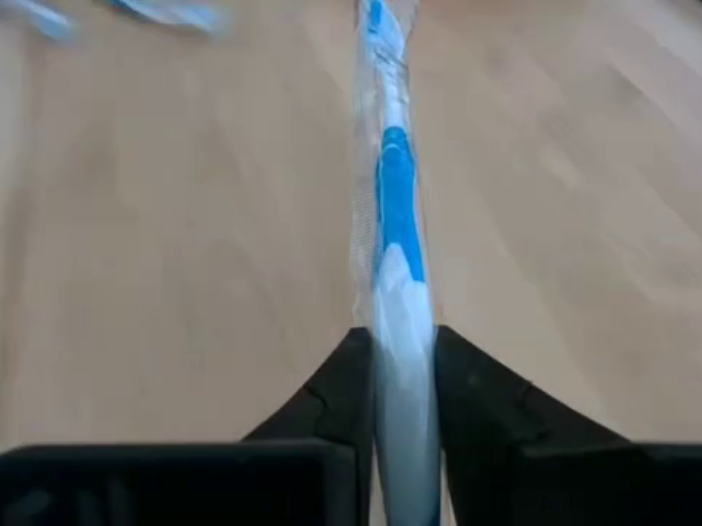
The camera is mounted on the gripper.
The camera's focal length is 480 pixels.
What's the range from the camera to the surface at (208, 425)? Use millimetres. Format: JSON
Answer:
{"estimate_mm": 185}
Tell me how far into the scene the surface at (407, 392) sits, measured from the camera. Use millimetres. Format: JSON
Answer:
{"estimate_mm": 90}
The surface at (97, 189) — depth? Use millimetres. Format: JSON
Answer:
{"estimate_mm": 260}
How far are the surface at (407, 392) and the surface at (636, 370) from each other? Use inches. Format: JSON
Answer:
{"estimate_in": 6.0}
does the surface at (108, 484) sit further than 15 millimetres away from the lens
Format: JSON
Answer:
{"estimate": true}
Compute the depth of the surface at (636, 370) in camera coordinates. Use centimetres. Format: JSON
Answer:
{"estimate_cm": 19.6}
